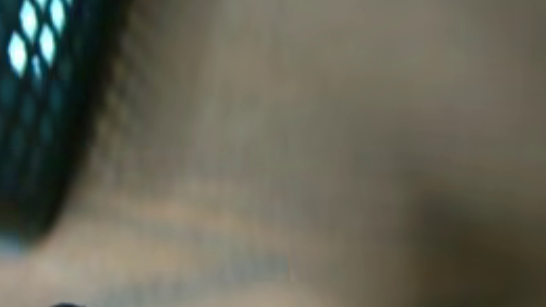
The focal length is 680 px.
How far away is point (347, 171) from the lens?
252 millimetres

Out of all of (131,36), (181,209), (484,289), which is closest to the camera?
(484,289)

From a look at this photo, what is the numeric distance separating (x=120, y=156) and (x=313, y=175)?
7.3 centimetres

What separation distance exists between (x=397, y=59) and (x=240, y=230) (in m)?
0.089

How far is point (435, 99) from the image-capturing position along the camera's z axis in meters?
0.256

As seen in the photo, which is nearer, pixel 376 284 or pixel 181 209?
pixel 376 284

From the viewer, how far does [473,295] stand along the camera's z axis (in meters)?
0.227

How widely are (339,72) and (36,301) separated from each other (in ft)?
0.438

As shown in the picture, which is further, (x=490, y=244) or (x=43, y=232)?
(x=43, y=232)

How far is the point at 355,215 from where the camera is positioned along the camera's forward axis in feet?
0.804

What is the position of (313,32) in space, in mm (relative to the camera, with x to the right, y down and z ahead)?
(17, -49, 277)

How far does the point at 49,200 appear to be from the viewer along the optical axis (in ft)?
0.850

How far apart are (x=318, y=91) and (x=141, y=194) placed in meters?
0.075

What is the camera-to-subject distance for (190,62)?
0.282m

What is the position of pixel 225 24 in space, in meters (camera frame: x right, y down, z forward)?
(-0.018, -0.053, 0.286)

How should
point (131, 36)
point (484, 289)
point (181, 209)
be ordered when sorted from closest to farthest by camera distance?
point (484, 289), point (181, 209), point (131, 36)

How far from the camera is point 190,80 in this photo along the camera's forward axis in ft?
0.914

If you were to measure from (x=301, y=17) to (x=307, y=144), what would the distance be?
5.6 centimetres

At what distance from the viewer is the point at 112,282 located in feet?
0.831

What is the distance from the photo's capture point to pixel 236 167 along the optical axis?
26.1cm

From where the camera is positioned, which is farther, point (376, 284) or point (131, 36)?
point (131, 36)

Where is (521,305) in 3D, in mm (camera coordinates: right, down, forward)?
(84, 52, 222)

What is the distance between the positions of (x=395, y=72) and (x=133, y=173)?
0.105 m
